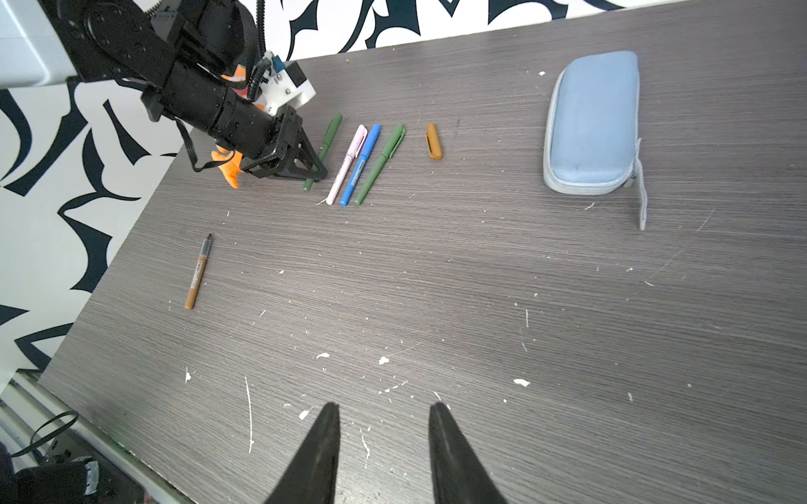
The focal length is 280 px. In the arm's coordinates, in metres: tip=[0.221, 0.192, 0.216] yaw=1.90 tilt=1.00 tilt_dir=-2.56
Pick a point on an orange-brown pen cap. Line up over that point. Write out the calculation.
Orange-brown pen cap: pixel (435, 151)
Going straight down, the gripper lands at: (459, 413)
Error right in the image ≈ 0.007 m, ignoring height (the point only appears left of the landing spot because of the viewpoint)
Error up in the image ≈ 0.300 m
Image right, in the arm's axes = (cos(yaw), sin(yaw)) = (cos(1.90), sin(1.90)) = (-0.323, 0.946)
Image up, in the arm's axes = (-sin(yaw), cos(yaw)) = (-0.946, -0.323)
Move = error right · image right + error up · image up = 0.007 · (-0.323, 0.946) + 0.300 · (-0.946, -0.323) = (-0.286, -0.090) m
New position = tip + move = (0.221, 0.192) + (-0.286, -0.090) = (-0.065, 0.102) m
Length of the move = √((-0.286)² + (-0.090)²) = 0.300 m
Lined up before the move (within 0.02 m)? 0.300 ≥ 0.02, so no
